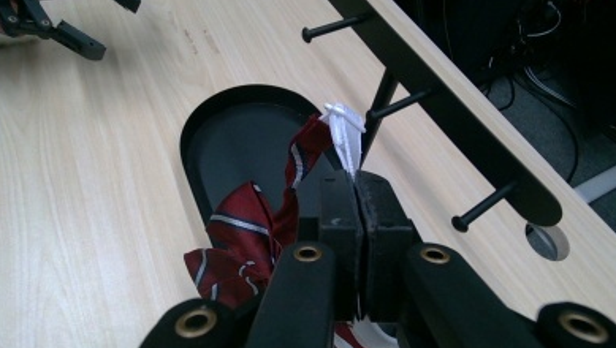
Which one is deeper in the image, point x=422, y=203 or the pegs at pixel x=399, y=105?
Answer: Point x=422, y=203
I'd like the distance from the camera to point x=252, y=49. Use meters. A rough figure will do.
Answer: 0.46 m
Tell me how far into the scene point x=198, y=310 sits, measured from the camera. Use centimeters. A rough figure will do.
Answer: 6 cm
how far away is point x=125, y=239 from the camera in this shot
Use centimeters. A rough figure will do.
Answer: 31 cm
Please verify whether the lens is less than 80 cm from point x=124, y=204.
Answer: Yes
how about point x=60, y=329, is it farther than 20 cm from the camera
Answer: Yes
